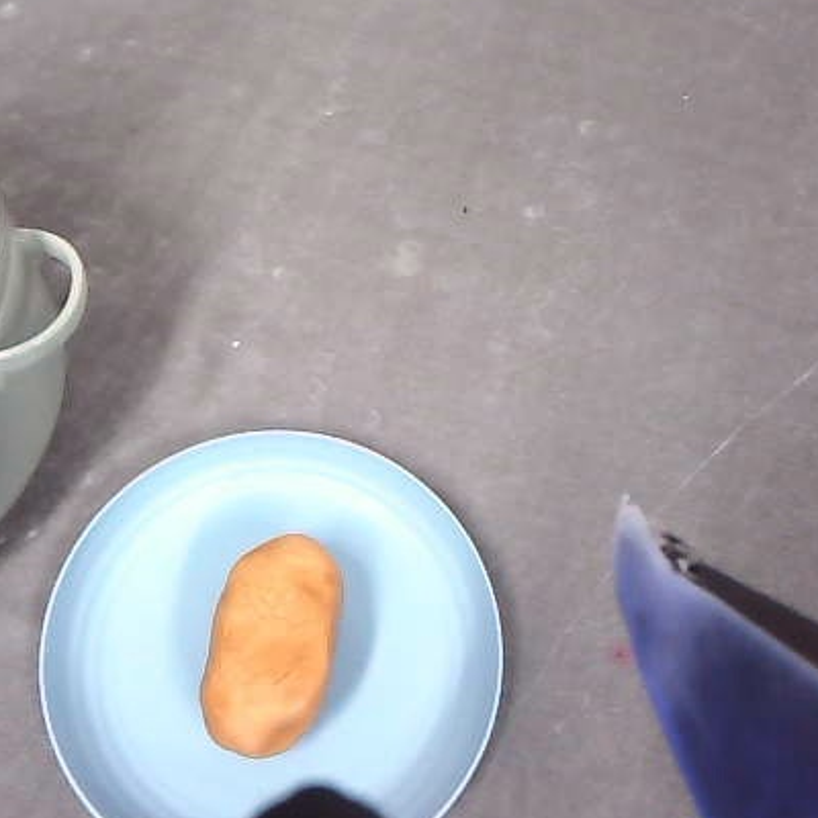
Prompt: vertical offset, wrist-cam image, gripper line to the potato
Response: The potato is 15.2 cm down.

Prompt: How much left-right adjustment before the fingers are lined up with the potato?
Response: That's 0.9 cm left.

Prompt: Determine how far the end effector tips are from the plate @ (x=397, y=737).
Response: 29.8 cm in a straight line.

